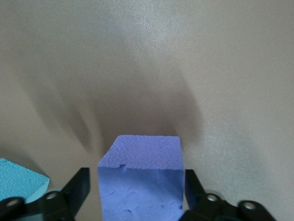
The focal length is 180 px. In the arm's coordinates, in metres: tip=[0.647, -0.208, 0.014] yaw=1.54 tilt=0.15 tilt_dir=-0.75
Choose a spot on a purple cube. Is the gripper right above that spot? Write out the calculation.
Purple cube: at (142, 184)
Spot straight below the gripper: (137, 179)
Offset right in the picture ≈ 0.010 m
Offset up in the picture ≈ 0.022 m (measured in the arm's xy plane; from this camera angle, the point appears below the landing spot)
Picture right, in the arm's axes = (cos(yaw), sin(yaw)) = (cos(1.54), sin(1.54)) = (0.031, 1.000)
Picture up, in the arm's axes = (-sin(yaw), cos(yaw)) = (-1.000, 0.031)
Move = offset right * picture right + offset up * picture up = 0.010 * (0.031, 1.000) + 0.022 * (-1.000, 0.031) = (-0.022, 0.011) m
New position = tip + move = (0.647, -0.208) + (-0.022, 0.011) = (0.625, -0.197) m
Length of the move = sqrt((-0.022)^2 + 0.011^2) = 0.025 m
Lined up (within 0.02 m)? 0.025 >= 0.02, so no
